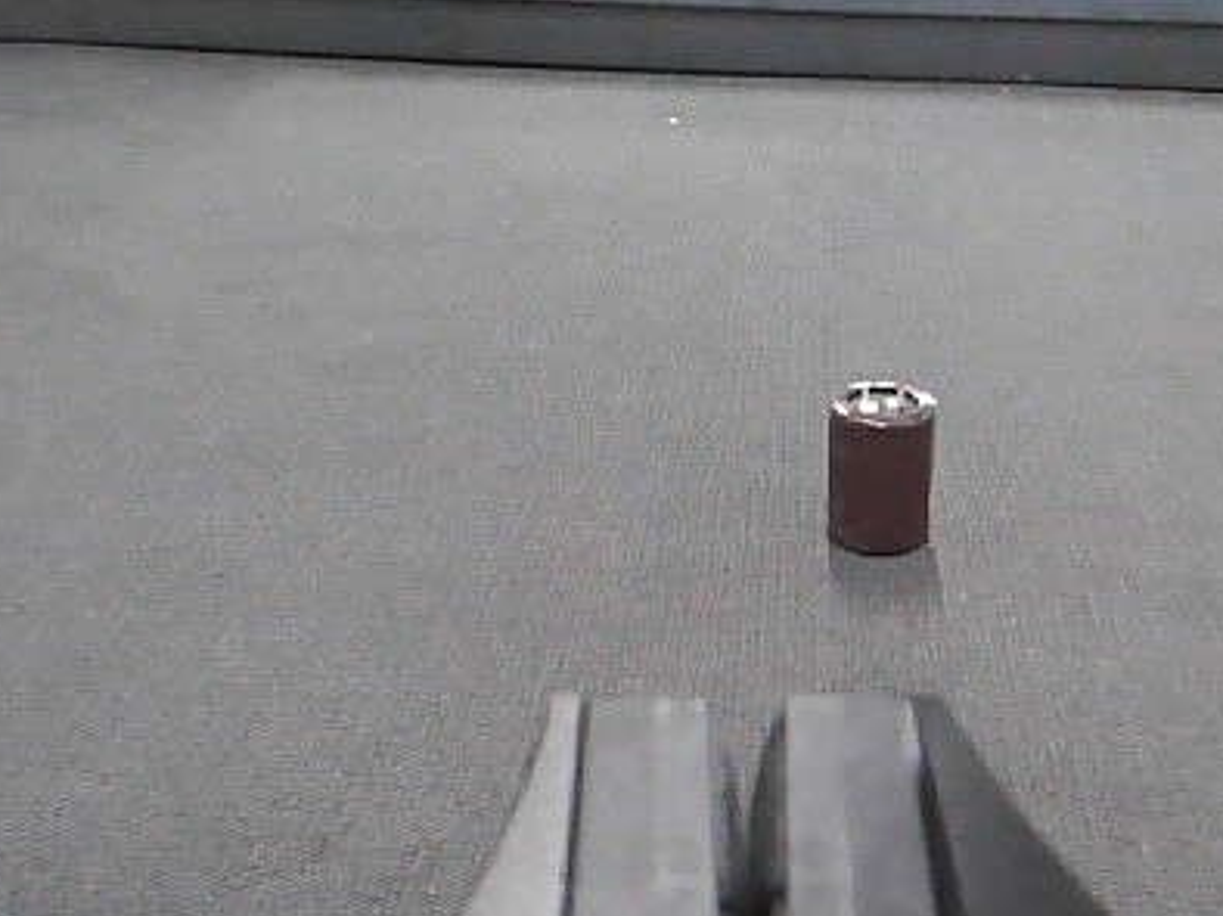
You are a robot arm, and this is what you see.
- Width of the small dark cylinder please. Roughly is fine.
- Around 1in.
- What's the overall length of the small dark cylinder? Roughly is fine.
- Around 2in.
